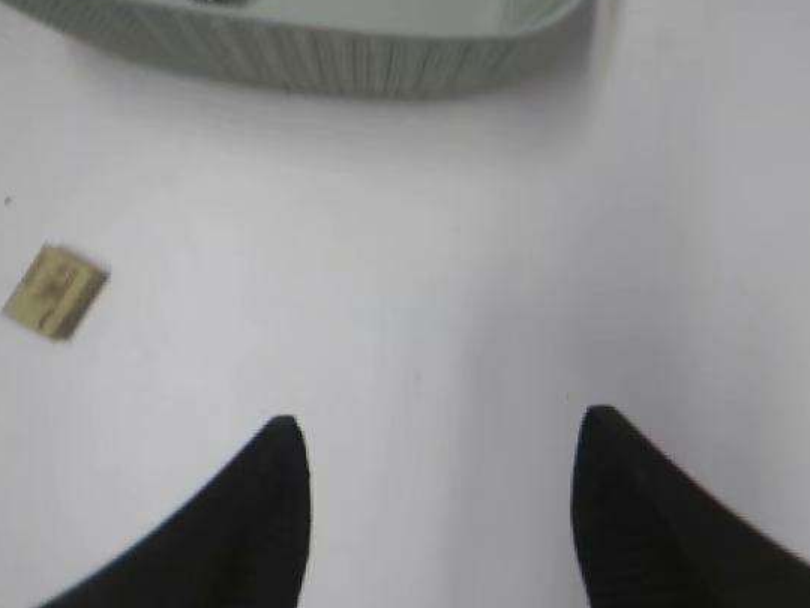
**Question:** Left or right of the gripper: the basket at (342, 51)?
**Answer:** Going by the photo, left.

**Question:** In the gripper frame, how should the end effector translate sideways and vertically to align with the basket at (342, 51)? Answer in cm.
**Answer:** Move the gripper 2.7 centimetres to the left and 5.4 centimetres up.

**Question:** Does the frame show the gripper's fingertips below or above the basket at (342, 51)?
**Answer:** The gripper's fingertips appear below the basket at (342, 51) in the frame.

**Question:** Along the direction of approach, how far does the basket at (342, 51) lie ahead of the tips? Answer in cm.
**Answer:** About 13.2 centimetres.

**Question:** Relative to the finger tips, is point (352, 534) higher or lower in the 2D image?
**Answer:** Point (352, 534) is lower in the 2D image.

